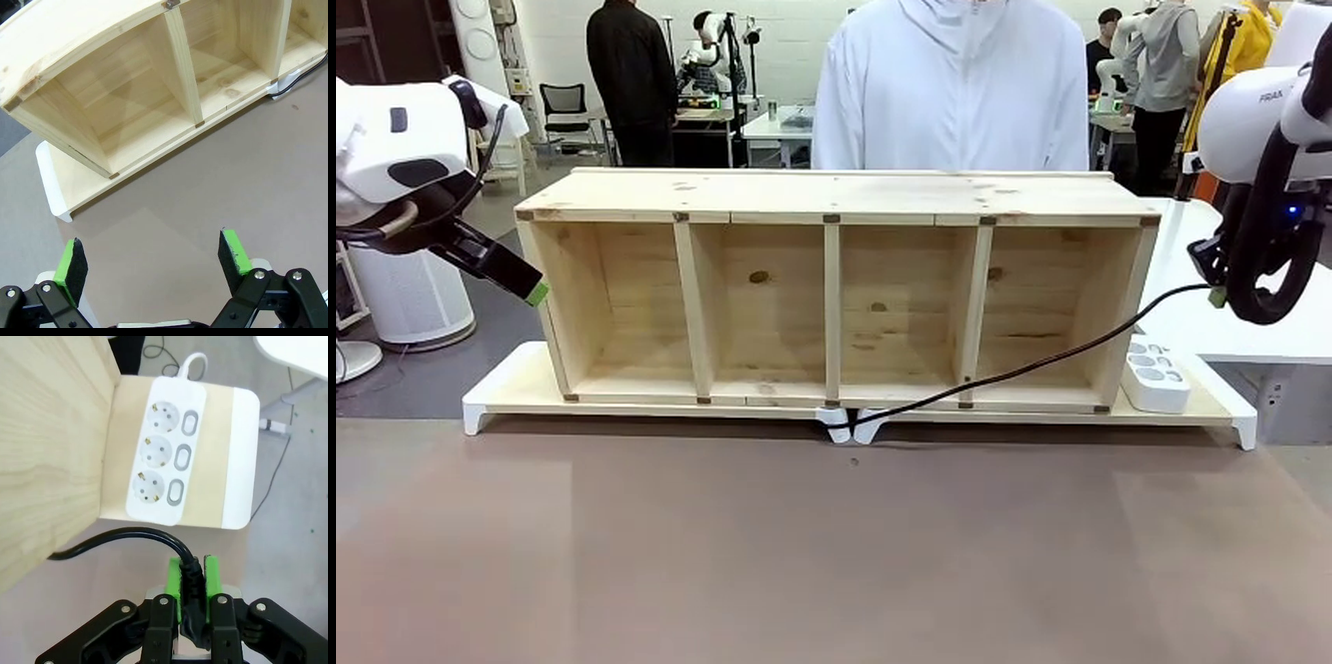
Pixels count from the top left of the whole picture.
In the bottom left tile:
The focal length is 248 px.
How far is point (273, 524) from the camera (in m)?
1.379
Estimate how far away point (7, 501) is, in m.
0.102
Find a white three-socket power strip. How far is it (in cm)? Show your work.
Pixel: (167, 459)
Opposite edges: (137, 444), (194, 456)
Size in pixels = √((194 − 137)² + (456 − 444)²) = 58 px
Actual size ≈ 6.9 cm
Distance from the camera = focal length × actual size ÷ size in pixels = 248 × 6.9 ÷ 58 = 29.5 cm
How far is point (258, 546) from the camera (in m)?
1.384
